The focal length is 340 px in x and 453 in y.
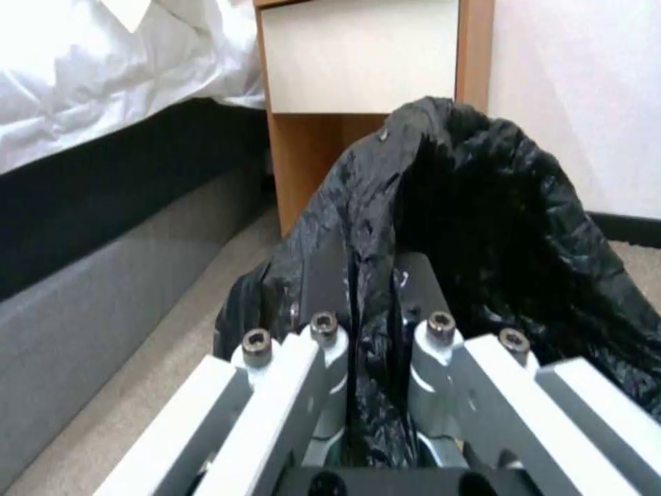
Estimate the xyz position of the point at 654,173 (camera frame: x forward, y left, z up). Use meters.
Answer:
(0.707, -0.691, 0.118)

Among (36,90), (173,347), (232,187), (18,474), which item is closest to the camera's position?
(36,90)

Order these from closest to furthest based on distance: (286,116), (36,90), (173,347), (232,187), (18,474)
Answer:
(36,90) < (18,474) < (173,347) < (286,116) < (232,187)

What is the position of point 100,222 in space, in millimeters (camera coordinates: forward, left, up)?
(530, 362, 30)

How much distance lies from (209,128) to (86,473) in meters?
0.49

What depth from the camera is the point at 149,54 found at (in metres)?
0.50

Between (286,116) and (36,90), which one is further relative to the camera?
(286,116)

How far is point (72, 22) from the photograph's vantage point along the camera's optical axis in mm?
426

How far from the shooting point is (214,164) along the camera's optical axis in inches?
29.22

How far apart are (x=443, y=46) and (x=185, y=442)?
22.29 inches

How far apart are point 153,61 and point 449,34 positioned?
0.46m

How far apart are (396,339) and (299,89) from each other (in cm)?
63.9

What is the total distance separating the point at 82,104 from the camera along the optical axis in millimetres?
455

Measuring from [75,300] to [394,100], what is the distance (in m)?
0.57

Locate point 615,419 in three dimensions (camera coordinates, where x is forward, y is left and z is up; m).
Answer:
(0.064, -0.055, -0.025)

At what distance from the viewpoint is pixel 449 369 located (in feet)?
0.28

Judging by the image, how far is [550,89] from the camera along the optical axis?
749mm

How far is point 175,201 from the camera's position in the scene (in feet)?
2.30

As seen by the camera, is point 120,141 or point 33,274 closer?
point 33,274

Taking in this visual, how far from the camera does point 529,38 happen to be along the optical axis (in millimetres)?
738

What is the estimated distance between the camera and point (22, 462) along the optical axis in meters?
0.47

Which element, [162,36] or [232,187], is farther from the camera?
[232,187]

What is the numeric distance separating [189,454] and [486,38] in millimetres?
794
